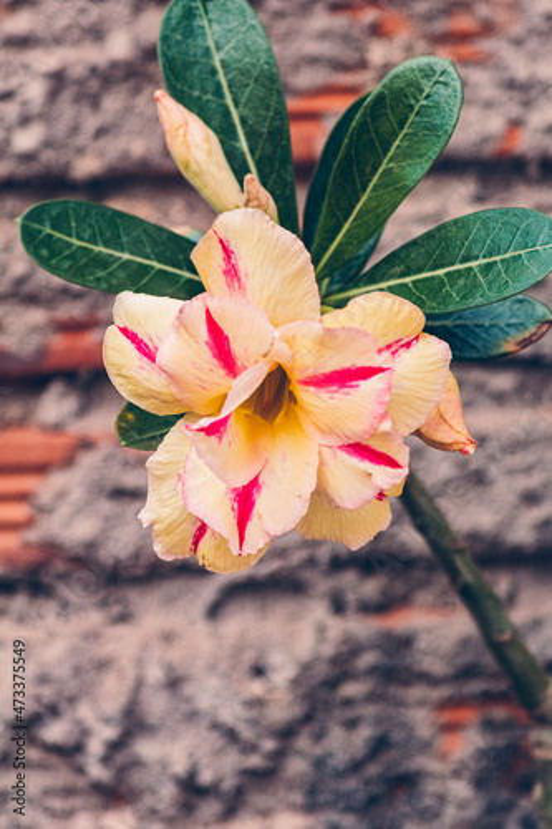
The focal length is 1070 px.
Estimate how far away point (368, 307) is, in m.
0.215
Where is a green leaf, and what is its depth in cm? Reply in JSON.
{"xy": [387, 156], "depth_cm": 24.5}
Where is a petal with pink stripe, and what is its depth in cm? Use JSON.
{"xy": [178, 518], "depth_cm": 22.3}
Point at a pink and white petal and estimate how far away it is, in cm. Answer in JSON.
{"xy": [259, 493], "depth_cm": 21.7}
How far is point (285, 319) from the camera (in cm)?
21.8
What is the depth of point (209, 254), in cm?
21.6
